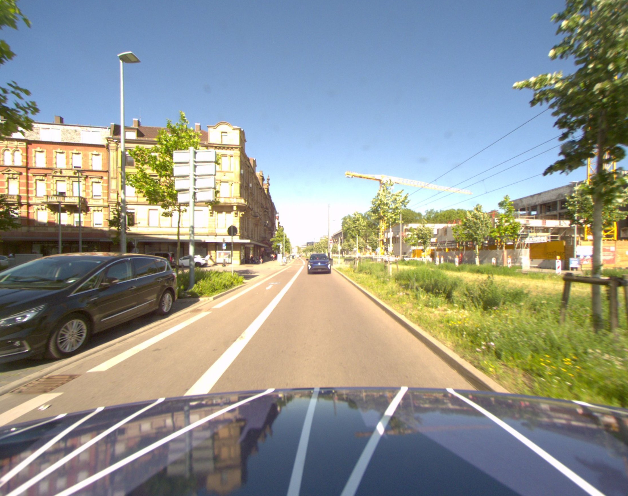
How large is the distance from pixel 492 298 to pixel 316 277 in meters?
12.2

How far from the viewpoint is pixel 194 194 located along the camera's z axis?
10.7 m

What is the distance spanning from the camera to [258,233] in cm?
5412

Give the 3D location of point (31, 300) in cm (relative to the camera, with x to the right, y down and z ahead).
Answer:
(-437, 81, 405)

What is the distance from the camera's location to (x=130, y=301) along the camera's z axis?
18.1 ft

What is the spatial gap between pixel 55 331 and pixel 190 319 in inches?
134

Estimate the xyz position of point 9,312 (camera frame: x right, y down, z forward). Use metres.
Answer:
(-4.30, 0.91, 3.68)

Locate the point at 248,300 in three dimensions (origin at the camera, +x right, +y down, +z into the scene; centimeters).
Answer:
(-245, 200, 970)

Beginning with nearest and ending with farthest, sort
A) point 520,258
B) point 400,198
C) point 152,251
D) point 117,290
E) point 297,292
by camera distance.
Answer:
point 117,290, point 297,292, point 400,198, point 520,258, point 152,251

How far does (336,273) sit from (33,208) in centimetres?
3934

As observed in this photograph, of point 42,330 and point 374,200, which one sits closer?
point 42,330

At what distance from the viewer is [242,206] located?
35860 mm

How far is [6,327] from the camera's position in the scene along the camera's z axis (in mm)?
3520

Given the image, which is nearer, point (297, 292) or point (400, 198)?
point (297, 292)

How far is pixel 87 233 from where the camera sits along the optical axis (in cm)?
3319

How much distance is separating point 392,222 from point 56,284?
1220 cm

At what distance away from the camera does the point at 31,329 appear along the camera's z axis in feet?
11.9

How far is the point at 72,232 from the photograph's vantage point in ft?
108

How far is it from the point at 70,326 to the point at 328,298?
696 centimetres

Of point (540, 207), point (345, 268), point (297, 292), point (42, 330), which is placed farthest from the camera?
point (540, 207)

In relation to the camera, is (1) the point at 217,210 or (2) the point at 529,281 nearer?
(2) the point at 529,281

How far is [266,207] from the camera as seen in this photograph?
226 ft

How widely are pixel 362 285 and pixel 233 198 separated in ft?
92.9
